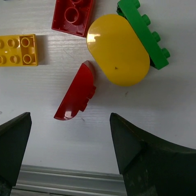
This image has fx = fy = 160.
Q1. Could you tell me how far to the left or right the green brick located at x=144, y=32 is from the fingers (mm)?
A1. My estimate is 59 mm to the right.

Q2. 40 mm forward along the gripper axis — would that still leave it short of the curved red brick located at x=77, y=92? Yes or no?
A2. no

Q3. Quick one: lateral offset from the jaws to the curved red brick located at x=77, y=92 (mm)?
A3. It comes to 6 mm to the right.

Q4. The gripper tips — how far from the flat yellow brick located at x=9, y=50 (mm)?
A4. My estimate: 94 mm.

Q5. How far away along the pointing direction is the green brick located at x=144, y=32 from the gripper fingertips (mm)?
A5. Something like 38 mm.

